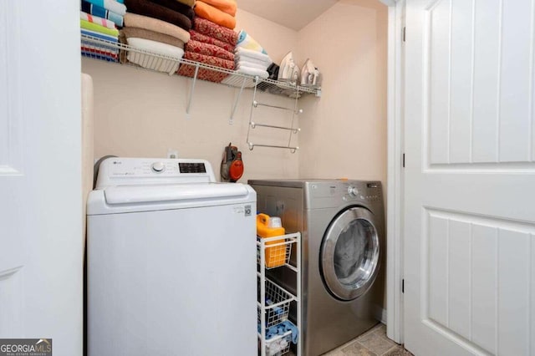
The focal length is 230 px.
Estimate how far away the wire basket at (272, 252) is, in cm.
130.8
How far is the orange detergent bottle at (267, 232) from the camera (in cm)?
131.2
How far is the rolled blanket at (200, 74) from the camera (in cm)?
170.2
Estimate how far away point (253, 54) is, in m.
1.648
